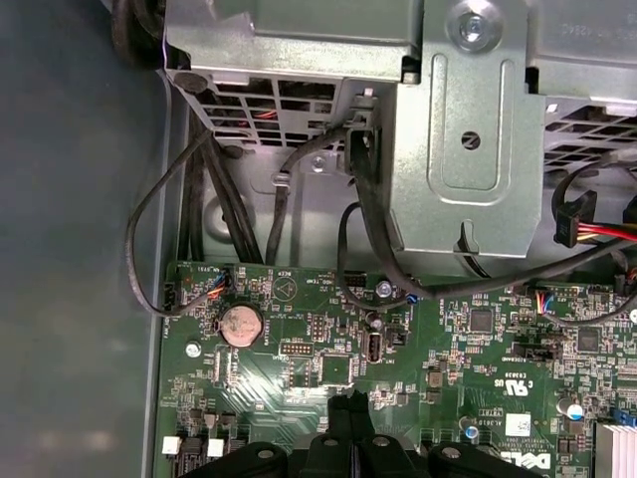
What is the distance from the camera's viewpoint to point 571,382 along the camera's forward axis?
0.204m

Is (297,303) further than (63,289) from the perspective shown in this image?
Yes

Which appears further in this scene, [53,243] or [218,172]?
[218,172]

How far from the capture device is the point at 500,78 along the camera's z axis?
0.123m

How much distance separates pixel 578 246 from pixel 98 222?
239 millimetres

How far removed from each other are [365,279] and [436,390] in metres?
0.068

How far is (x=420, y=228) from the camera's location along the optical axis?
0.121m

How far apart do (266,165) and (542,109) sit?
13.8cm

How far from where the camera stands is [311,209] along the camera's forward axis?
21.7 centimetres

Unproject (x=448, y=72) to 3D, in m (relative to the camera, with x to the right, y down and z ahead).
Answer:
(0.041, -0.054, 0.123)

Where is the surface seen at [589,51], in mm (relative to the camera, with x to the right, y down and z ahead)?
(88, -62, 126)

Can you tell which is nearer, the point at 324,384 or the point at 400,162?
the point at 400,162

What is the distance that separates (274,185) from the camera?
0.213 metres

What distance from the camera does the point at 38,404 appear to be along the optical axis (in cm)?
11.0

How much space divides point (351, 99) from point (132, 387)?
153 mm

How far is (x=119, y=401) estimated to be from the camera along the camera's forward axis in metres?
0.162

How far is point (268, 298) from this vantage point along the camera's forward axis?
0.655 feet

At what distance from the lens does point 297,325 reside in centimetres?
20.0

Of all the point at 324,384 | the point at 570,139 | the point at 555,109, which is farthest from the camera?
the point at 324,384

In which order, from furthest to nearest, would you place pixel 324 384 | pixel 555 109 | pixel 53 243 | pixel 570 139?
1. pixel 324 384
2. pixel 570 139
3. pixel 555 109
4. pixel 53 243

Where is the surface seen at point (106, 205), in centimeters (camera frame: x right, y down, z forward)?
(-7.6, -1.4, 14.2)

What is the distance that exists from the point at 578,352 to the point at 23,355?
9.42 inches

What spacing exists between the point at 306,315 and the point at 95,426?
10.0 cm
